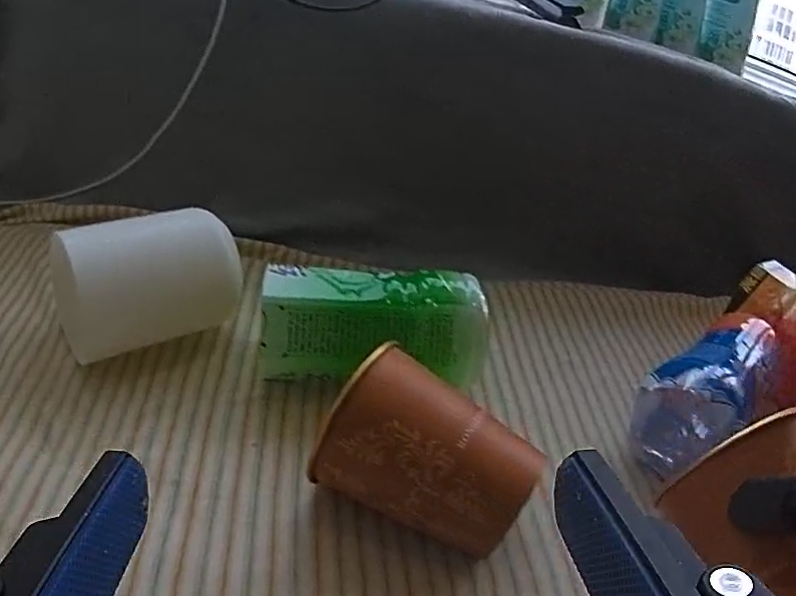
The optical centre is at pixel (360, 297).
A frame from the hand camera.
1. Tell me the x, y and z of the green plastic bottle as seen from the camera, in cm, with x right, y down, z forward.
-1.2, 1.4, 30.5
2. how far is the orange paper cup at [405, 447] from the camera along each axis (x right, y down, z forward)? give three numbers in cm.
2.0, 5.9, 23.1
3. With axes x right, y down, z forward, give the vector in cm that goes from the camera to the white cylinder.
-10.3, -0.6, 30.2
